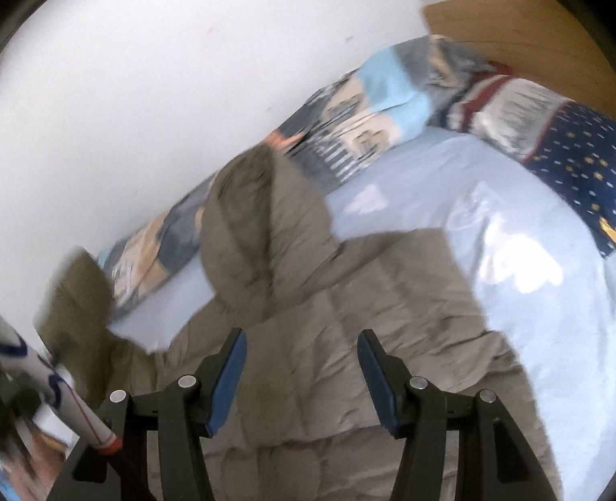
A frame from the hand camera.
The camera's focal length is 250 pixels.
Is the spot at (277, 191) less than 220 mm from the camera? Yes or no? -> no
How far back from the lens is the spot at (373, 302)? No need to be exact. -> approximately 25 cm
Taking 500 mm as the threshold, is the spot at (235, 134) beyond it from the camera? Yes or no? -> yes
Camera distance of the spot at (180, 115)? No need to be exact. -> approximately 83 cm
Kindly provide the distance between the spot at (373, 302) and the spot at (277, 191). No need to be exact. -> approximately 24 cm
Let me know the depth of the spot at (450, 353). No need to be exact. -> approximately 18 cm
